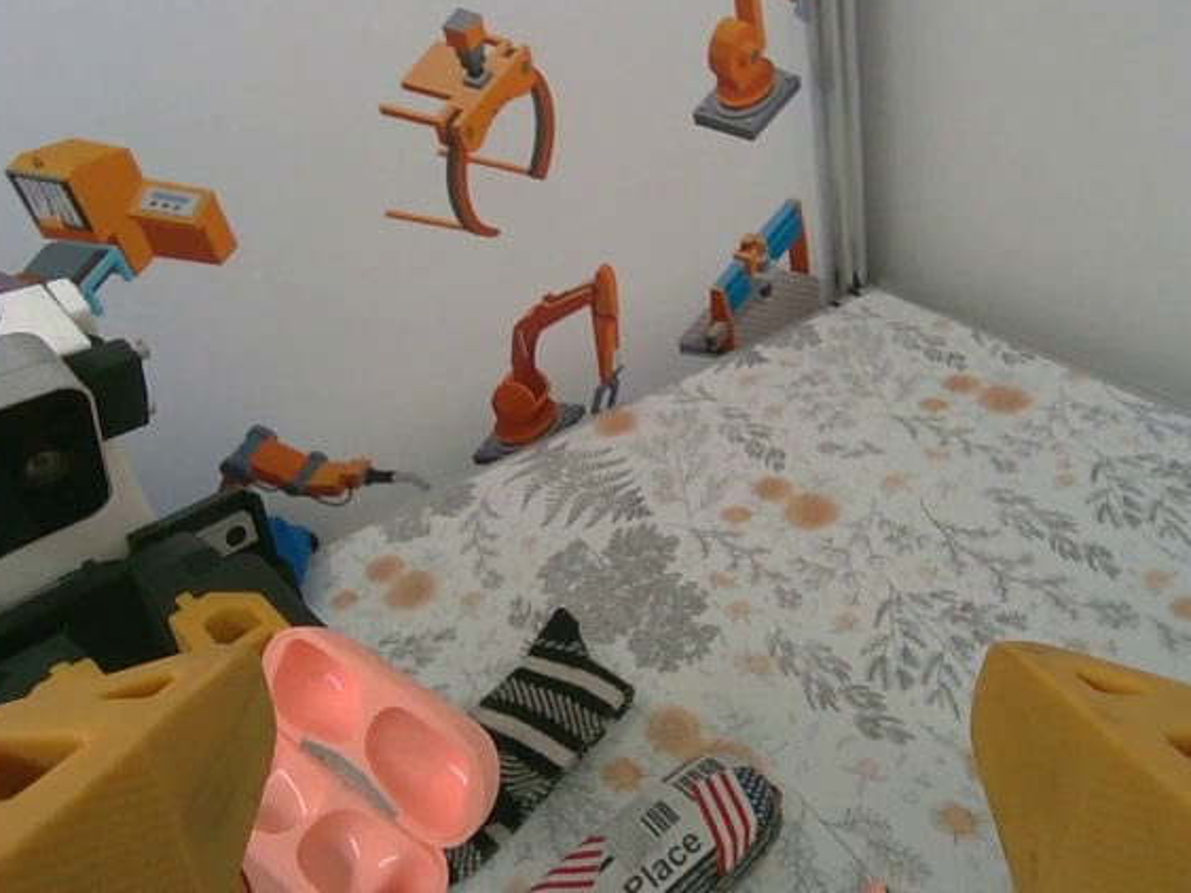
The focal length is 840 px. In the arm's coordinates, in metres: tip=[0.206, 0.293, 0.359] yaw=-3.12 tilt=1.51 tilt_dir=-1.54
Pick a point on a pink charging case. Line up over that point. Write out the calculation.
Pink charging case: pixel (383, 781)
Spot straight below the gripper: below the image
Gap right in the image: about -0.056 m
Gap up in the image: about 0.034 m
Image right, in the arm's axes = (cos(yaw), sin(yaw)) = (cos(-3.12), sin(-3.12)) = (-1.000, -0.022)
Image up, in the arm's axes = (-sin(yaw), cos(yaw)) = (0.022, -1.000)
Move = gap right * image right + gap up * image up = -0.056 * (-1.000, -0.022) + 0.034 * (0.022, -1.000) = (0.057, -0.033) m
New position = tip + move = (0.206, 0.293) + (0.057, -0.033) = (0.263, 0.260) m
Distance to move = sqrt(0.057^2 + (-0.033)^2) = 0.066 m
Lined up before the move (within 0.02 m)? 0.066 >= 0.02, so no
